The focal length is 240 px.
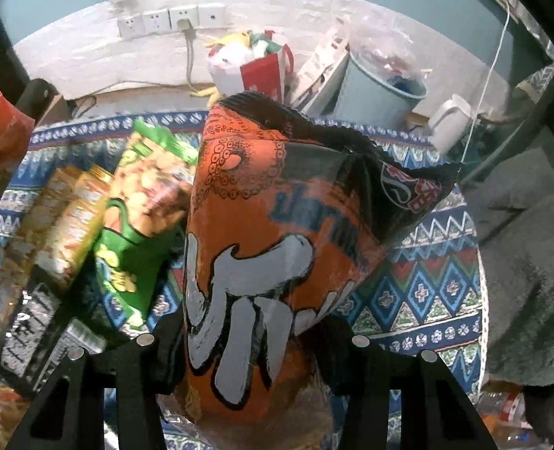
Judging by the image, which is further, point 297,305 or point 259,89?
point 259,89

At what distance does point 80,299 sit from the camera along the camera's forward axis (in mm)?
148

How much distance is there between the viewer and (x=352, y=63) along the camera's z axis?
1.637ft

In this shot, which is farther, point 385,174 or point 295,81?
point 295,81

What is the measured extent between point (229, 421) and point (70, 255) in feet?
0.530

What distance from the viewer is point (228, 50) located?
46.5 cm

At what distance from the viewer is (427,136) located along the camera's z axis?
757 mm

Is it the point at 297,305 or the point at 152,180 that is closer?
the point at 297,305

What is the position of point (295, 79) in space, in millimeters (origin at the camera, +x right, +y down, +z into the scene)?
(65, -439, 638)

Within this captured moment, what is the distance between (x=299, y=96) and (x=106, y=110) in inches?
27.28

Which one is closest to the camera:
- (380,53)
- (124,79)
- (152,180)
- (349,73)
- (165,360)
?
(165,360)

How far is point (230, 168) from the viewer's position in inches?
2.90

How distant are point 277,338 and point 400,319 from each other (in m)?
0.157

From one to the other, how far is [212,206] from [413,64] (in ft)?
2.072

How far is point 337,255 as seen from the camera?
73mm

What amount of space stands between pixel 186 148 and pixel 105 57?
83.0cm

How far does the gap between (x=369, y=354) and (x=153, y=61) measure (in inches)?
35.34

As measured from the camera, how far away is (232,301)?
65 mm

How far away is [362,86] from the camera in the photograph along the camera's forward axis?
0.521m

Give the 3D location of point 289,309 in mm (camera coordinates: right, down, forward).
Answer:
(4, 24, 67)

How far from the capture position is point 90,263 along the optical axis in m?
0.160

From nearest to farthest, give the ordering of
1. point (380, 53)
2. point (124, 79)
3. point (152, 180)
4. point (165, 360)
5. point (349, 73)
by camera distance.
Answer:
point (165, 360), point (152, 180), point (380, 53), point (349, 73), point (124, 79)

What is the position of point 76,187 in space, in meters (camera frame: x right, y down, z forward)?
(-0.160, -0.033, 0.146)
